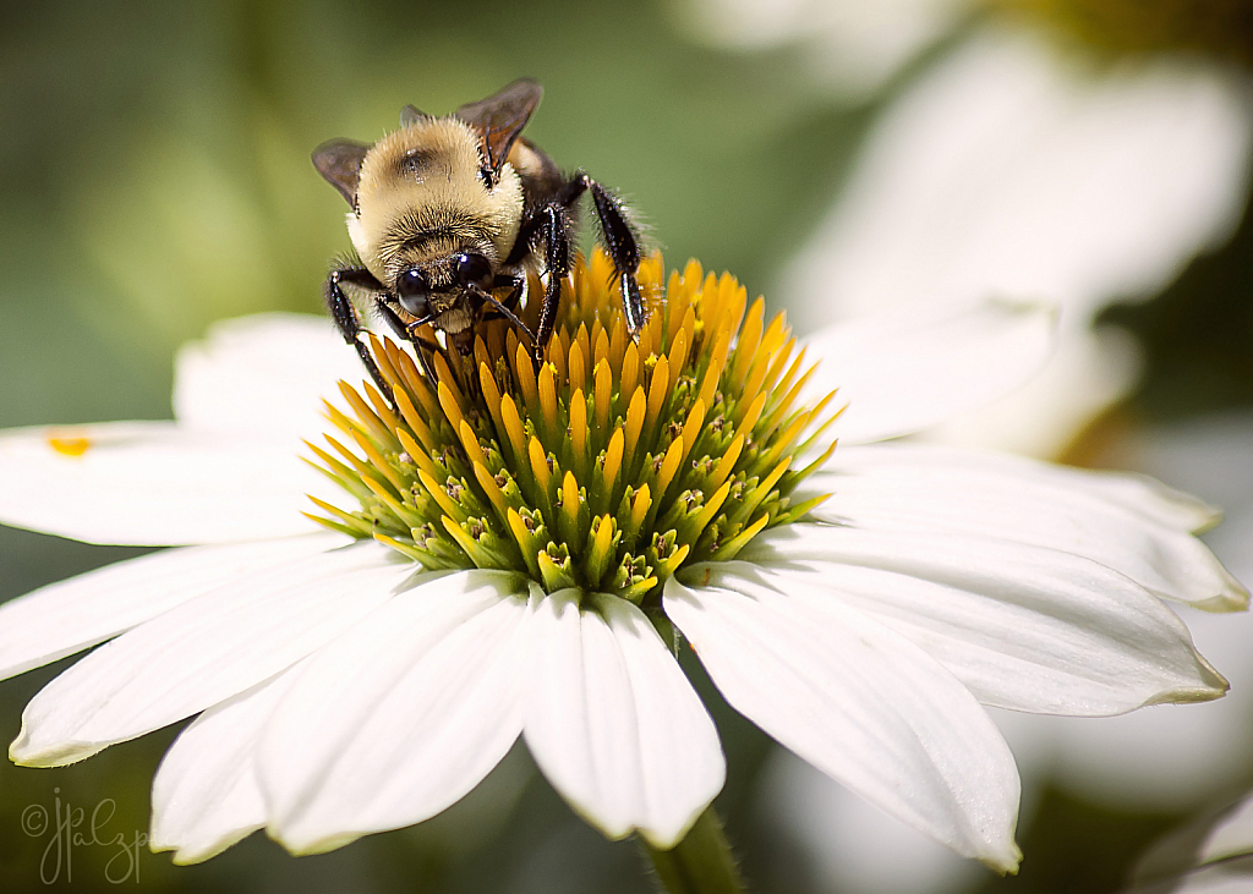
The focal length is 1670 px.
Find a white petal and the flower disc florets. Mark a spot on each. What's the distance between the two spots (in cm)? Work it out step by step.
White petal: at (1003, 615), depth ≈ 8.6 cm
Flower disc florets: at (584, 439), depth ≈ 9.4 cm
Difference across the image ≈ 2.4 cm
Depth difference = 9.4 - 8.6 = 0.8 cm
Total distance = √(difference across the image² + depth difference²) = √(2.4² + 0.8²) = 2.5 cm
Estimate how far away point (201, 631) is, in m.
0.087
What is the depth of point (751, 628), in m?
0.085
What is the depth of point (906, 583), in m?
0.088
